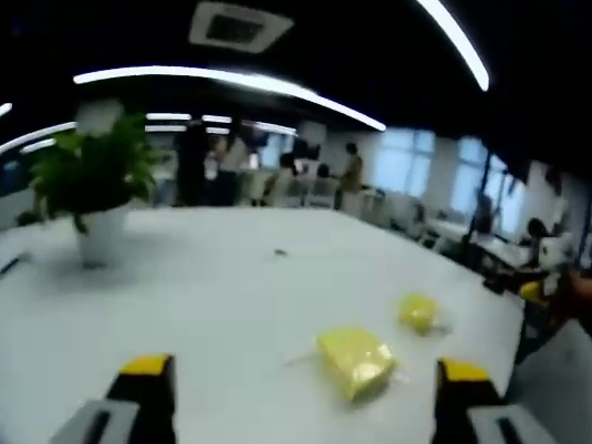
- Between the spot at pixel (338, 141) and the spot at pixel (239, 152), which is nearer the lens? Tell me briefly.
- the spot at pixel (239, 152)
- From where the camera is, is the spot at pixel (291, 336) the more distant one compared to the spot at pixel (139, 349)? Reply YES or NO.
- YES
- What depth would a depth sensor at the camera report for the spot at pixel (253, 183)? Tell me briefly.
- Looks like 10 ft.
